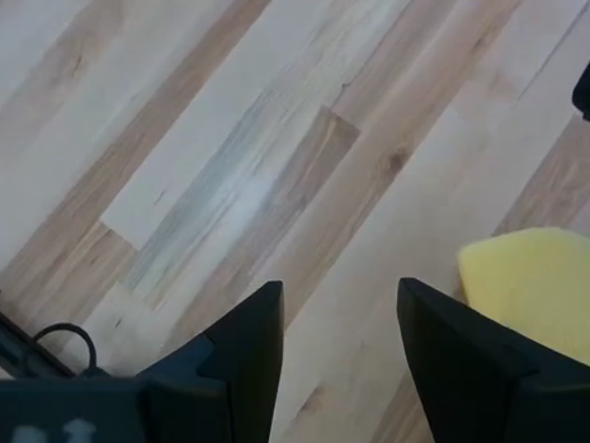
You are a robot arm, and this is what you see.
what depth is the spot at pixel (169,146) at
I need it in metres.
0.341
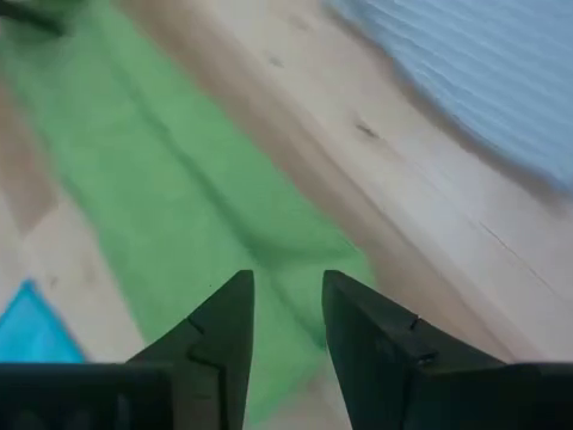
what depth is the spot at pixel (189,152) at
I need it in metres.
0.240
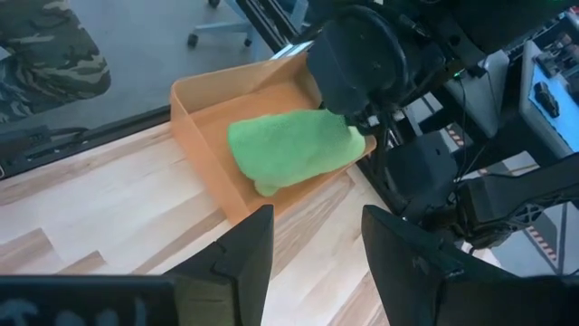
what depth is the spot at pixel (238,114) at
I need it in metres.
0.428
